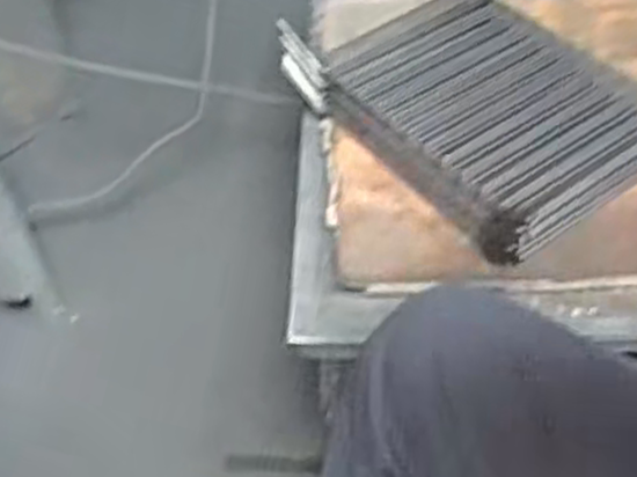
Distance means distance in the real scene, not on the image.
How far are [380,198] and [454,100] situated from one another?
0.324 ft

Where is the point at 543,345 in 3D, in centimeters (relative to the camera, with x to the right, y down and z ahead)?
(13.4, 6.2, 55.6)

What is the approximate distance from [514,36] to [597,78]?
80mm

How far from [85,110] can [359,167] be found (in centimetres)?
92.0

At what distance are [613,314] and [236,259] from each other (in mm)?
801

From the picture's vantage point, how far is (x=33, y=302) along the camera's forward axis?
4.113ft

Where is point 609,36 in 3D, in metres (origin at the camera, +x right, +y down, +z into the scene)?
(0.275, -0.191, 0.852)

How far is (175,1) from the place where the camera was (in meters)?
1.789

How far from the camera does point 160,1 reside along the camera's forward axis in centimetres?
179.4

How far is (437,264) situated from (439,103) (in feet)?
0.430

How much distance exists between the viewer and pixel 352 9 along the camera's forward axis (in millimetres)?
892

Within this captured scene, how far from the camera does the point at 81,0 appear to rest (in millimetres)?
1769

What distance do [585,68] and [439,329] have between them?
32.6 cm

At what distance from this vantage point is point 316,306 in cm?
68.3

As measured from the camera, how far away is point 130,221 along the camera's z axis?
134.4 cm

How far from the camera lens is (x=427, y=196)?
0.714 metres

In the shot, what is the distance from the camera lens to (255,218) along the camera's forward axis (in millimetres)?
1377

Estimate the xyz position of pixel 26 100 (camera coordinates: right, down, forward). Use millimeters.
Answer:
(-457, -218, 1437)
